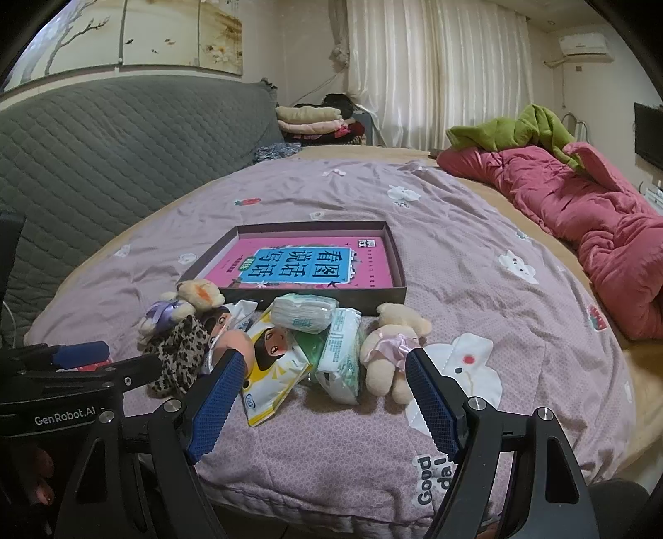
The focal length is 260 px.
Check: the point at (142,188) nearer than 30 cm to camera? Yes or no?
No
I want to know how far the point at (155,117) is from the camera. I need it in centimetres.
63 cm
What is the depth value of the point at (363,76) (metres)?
2.06 m
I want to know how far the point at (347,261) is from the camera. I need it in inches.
16 in
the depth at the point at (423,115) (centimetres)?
220 cm
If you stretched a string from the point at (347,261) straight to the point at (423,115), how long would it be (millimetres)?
2744 mm
